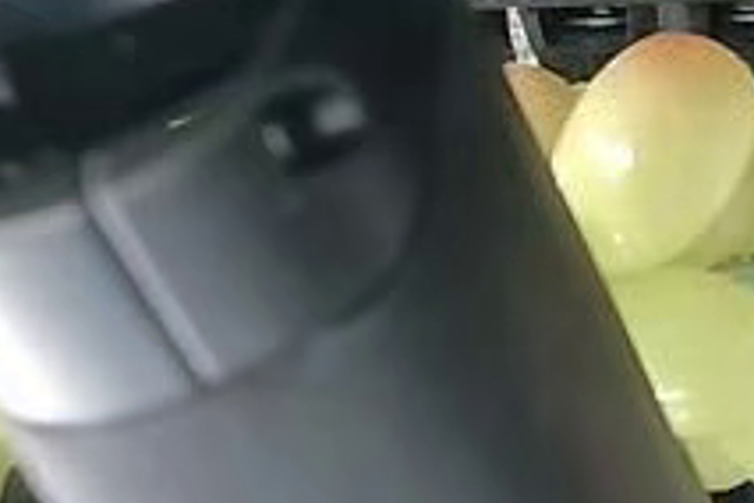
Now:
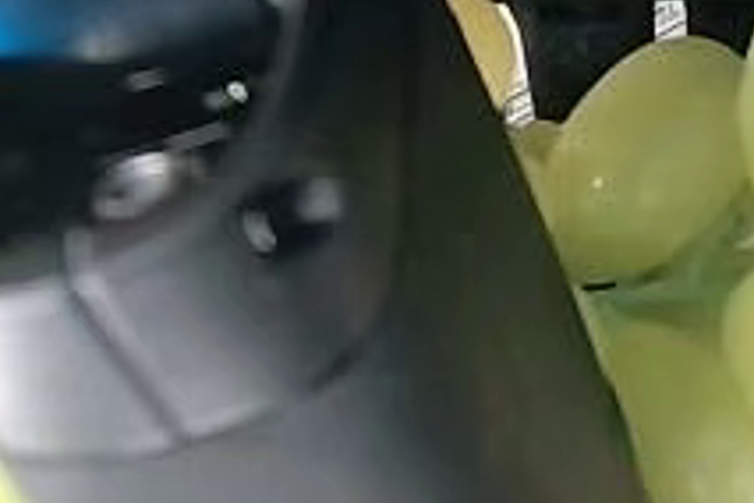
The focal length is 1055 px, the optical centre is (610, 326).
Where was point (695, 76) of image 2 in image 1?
moved
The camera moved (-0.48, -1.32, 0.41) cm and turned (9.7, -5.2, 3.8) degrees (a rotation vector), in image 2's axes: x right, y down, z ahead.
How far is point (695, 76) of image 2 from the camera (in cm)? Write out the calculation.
Same point in image 1: it moved, so can't triangulate
Depth ≈ 8.9 cm
